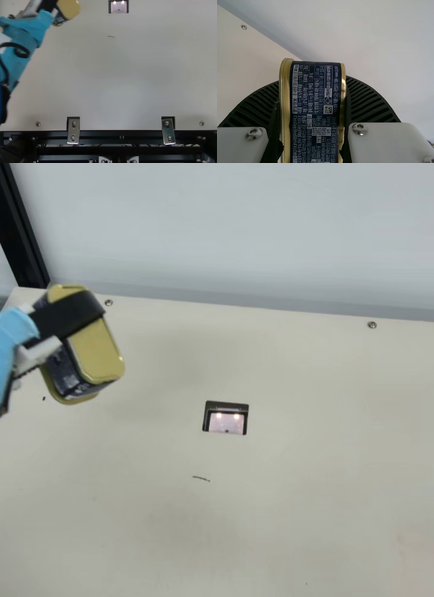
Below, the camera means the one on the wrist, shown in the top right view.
- How much distance separates the camera from the spot at 372,55? [cm] A rough figure will do. Just the number.
= 53
- If I'm looking through this camera, how far away is the can at 314,110? [cm] A rough figure will do. Just the number.
= 10
- Do you think the spot at 239,42 or the spot at 357,94 is closer to the camera?
= spot at 357,94
- Would you say the spot at 401,82 or the spot at 388,19 is farther from the camera?
= spot at 401,82
- Give me the range from the camera to the spot at 334,22. [cm] A rough figure will do. Just the number.
= 44
- Quick one: depth of the spot at 280,17? [cm] A rough figure will do. Just the number.
= 42
